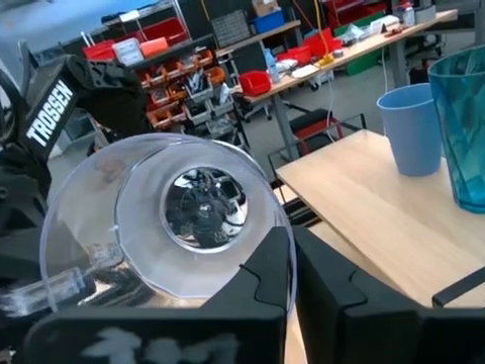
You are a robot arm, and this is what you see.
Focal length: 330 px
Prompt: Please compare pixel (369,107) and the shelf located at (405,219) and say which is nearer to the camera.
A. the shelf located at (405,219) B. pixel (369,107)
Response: A. the shelf located at (405,219)

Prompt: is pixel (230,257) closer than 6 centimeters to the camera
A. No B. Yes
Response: A. No

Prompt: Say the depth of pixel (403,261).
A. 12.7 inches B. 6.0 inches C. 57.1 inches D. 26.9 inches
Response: A. 12.7 inches

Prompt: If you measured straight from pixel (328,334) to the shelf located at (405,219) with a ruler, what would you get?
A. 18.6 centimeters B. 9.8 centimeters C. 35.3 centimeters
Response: C. 35.3 centimeters

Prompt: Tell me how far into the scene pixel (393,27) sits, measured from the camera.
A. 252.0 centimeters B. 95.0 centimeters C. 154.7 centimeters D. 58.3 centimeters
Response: A. 252.0 centimeters

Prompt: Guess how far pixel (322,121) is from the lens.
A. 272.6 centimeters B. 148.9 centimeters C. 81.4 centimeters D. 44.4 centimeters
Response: A. 272.6 centimeters

